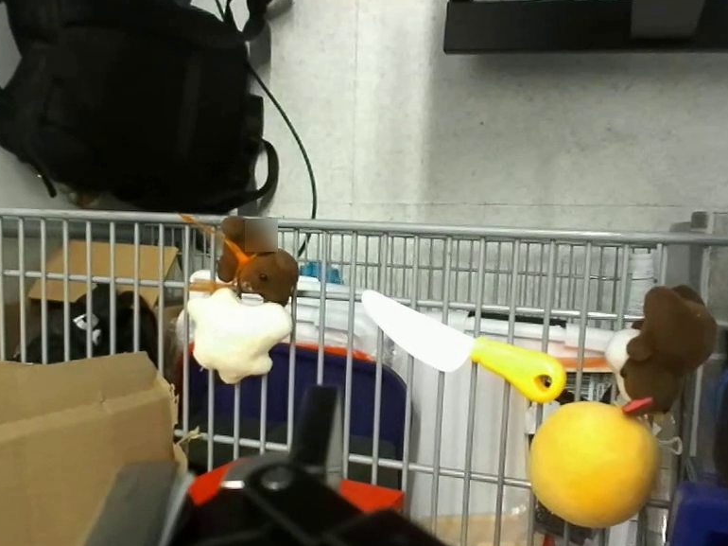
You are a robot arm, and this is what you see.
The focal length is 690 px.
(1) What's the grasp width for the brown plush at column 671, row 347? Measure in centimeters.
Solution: 3 centimeters
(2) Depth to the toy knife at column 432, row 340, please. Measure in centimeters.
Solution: 41 centimeters
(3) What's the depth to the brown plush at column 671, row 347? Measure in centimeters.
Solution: 34 centimeters
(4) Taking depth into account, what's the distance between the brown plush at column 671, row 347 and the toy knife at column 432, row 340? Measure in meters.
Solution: 0.14 meters
